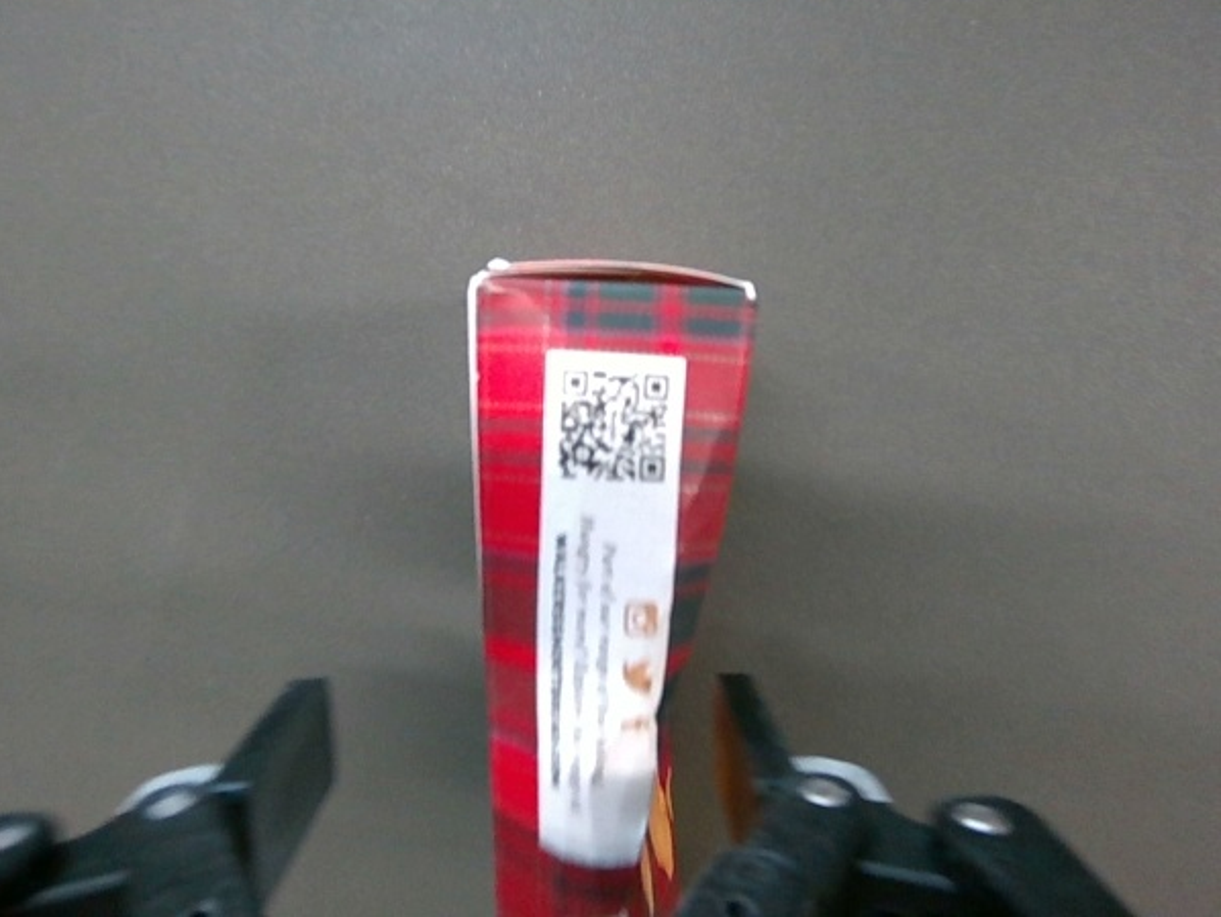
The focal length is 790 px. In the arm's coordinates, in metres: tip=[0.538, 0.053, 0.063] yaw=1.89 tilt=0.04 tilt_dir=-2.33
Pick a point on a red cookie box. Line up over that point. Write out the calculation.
Red cookie box: pixel (605, 570)
Where the gripper would land: (514, 691)
Offset right in the picture ≈ 0.018 m
Offset up in the picture ≈ 0.041 m
Picture right, in the arm's axes = (cos(yaw), sin(yaw)) = (cos(1.89), sin(1.89)) = (-0.314, 0.949)
Picture up, in the arm's axes = (-sin(yaw), cos(yaw)) = (-0.949, -0.314)
Move = offset right × picture right + offset up × picture up = 0.018 × (-0.314, 0.949) + 0.041 × (-0.949, -0.314) = (-0.045, 0.004) m
Target = tip + move = (0.538, 0.053) + (-0.045, 0.004) = (0.493, 0.057) m
Distance to move = √((-0.045)² + 0.004²) = 0.045 m
Lined up before the move (within 0.02 m)? 0.045 ≥ 0.02, so no
